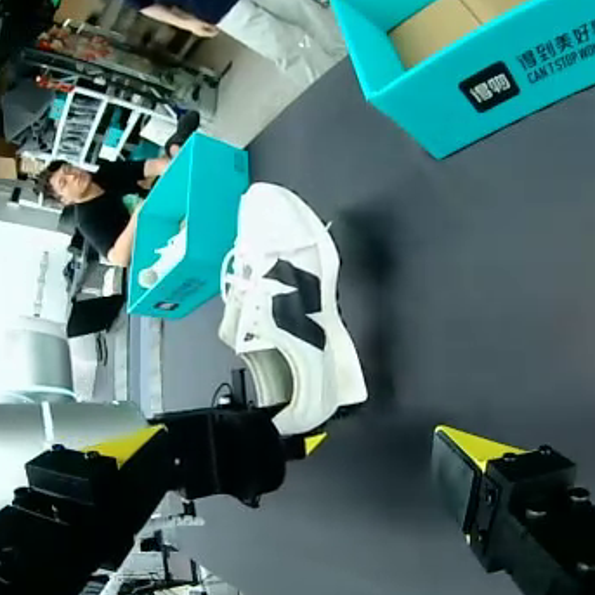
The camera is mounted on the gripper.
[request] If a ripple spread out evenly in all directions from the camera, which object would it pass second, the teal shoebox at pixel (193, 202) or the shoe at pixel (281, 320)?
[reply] the teal shoebox
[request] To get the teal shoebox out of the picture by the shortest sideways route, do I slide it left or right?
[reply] left
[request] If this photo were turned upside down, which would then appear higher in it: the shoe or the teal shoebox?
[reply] the shoe
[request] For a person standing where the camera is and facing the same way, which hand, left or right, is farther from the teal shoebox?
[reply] right
